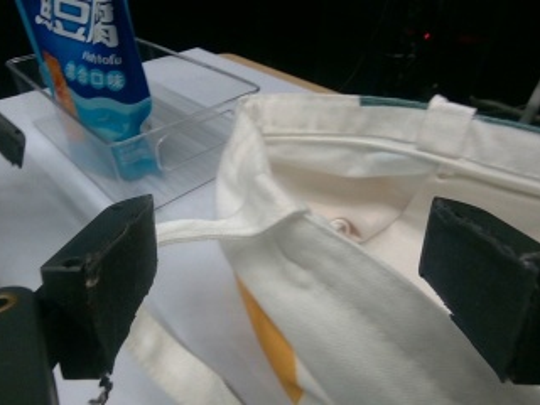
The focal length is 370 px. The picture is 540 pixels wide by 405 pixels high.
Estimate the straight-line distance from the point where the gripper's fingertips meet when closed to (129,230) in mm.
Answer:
48

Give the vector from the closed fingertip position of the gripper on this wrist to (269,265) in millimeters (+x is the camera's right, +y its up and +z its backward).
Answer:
(-4, -22, -55)

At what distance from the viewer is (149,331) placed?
19.7cm

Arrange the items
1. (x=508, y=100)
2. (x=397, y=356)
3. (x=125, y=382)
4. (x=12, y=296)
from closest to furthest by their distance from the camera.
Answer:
(x=12, y=296) → (x=397, y=356) → (x=125, y=382) → (x=508, y=100)

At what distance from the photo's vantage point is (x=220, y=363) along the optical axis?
21.9 centimetres

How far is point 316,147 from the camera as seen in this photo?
0.251 metres

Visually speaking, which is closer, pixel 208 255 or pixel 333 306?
pixel 333 306

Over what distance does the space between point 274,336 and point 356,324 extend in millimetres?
70

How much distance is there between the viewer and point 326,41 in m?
1.600

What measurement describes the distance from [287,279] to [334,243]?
0.106 feet

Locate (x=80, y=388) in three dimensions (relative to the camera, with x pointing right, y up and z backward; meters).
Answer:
(-0.109, -0.107, -0.205)

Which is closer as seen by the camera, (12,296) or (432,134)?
(12,296)

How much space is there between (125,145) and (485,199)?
24.5 centimetres

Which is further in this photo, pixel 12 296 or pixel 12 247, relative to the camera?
pixel 12 247

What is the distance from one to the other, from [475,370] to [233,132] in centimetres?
16.9

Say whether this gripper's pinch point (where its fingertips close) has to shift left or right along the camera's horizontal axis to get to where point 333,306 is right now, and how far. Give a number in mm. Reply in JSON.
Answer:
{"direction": "right", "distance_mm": 22}

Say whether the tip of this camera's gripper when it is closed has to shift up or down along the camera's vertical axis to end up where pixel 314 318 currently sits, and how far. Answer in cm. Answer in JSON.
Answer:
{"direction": "down", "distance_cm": 4.2}

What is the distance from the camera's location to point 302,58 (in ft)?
5.534

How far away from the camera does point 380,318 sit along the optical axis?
5.37 inches

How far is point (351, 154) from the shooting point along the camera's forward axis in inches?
9.84

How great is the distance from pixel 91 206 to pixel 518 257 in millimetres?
331

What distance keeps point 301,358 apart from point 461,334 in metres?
0.071

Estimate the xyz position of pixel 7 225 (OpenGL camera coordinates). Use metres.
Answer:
(-0.227, -0.020, -0.305)

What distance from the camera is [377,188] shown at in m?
0.260

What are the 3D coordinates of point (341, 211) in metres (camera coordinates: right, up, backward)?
(0.052, -0.007, -0.272)

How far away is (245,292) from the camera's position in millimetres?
237

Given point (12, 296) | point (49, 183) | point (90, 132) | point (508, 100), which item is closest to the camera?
point (12, 296)
